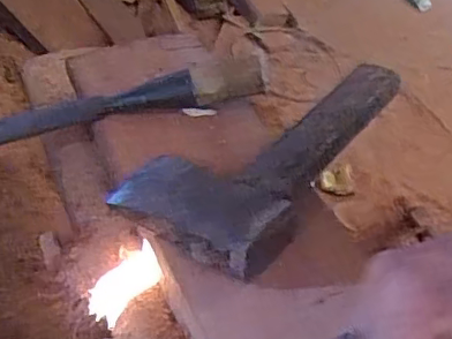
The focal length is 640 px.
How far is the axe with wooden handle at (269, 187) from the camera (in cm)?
47.0
